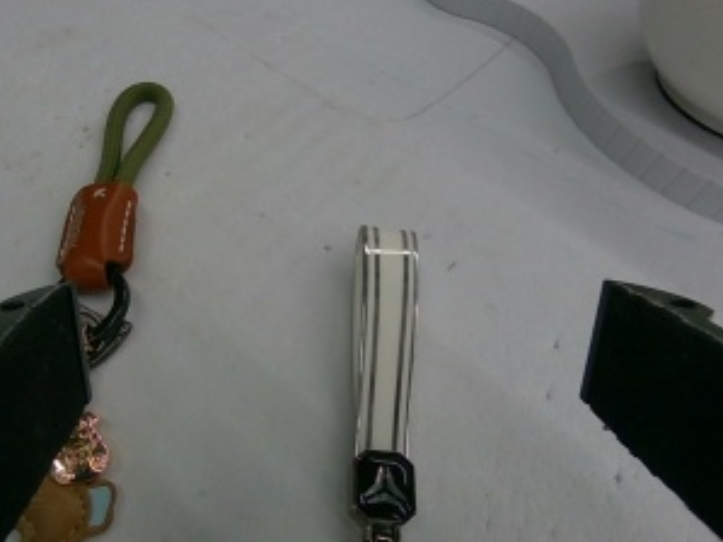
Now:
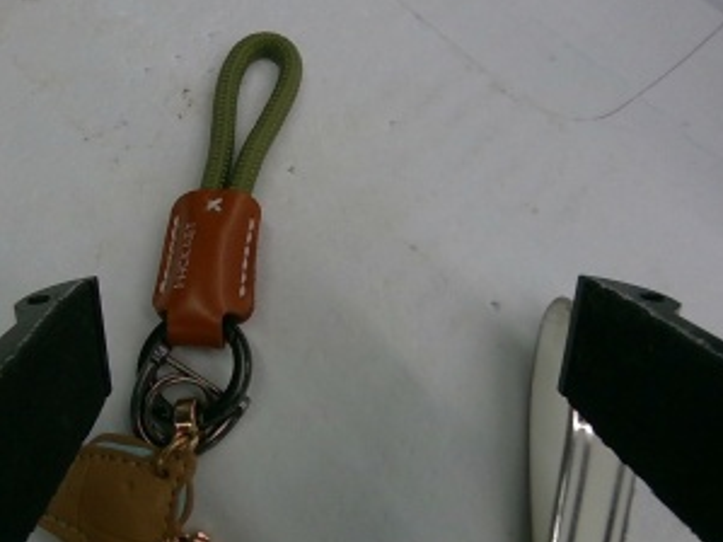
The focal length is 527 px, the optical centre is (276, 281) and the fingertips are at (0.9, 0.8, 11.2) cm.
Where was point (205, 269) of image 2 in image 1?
[93, 236]
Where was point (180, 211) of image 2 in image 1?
[76, 202]
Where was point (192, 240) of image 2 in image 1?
[83, 217]
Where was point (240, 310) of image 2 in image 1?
[119, 259]
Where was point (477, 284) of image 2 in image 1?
[312, 235]
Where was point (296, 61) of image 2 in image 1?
[168, 100]
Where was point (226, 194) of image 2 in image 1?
[109, 185]
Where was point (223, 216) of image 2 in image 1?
[107, 199]
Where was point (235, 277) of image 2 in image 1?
[116, 239]
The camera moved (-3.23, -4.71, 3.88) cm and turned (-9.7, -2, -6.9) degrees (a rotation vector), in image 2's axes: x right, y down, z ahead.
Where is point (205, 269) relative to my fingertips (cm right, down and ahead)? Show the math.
Same point in image 1: (93, 236)
Lens distortion: small
Without the rotation = (93, 236) rotated by (9.7, 2, 6.9) degrees = (120, 124)
Shift in y = 124 - 269 = -145 px
Pixels from centre = 124 - 281 = -157 px
Depth = (focal length * move down - pixels from centre * move ahead) / shift = (527 * (-4.71) - (-157) * 3.88) / (-145) = (-2482.17 - (-609.16)) / (-145) = -1873.01 / (-145) = 12.9 cm
Right of the camera = (x - centre x) * depth / focal length = (205 - 276) * 12.9 / 527 = -1.7 cm
Down from the camera = (y - centre y) * depth / focal length = (269 - 281) * 12.9 / 527 = -0.3 cm
From the fingertips = (right, down, depth) - fingertips = (-1.7, -0.3, 12.9) - (0.9, 0.8, 11.2) = (-2.6, -1.1, 1.7) cm
Would the fingertips close on that exact spot? no
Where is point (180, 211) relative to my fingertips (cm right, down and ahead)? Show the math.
Same point in image 1: (76, 202)
Lens distortion: small
Without the rotation = (76, 202) rotated by (9.7, 2, 6.9) degrees = (105, 86)
Shift in y = 86 - 211 = -125 px
Pixels from centre = 86 - 281 = -195 px
Depth = (focal length * move down - pixels from centre * move ahead) / shift = (527 * (-4.71) - (-195) * 3.88) / (-125) = (-2482.17 - (-756.6)) / (-125) = -1725.57 / (-125) = 13.8 cm
Right of the camera = (x - centre x) * depth / focal length = (180 - 276) * 13.8 / 527 = -2.5 cm
Down from the camera = (y - centre y) * depth / focal length = (211 - 281) * 13.8 / 527 = -1.8 cm
From the fingertips = (right, down, depth) - fingertips = (-2.5, -1.8, 13.8) - (0.9, 0.8, 11.2) = (-3.4, -2.6, 2.6) cm
Would the fingertips close on that exact spot? no
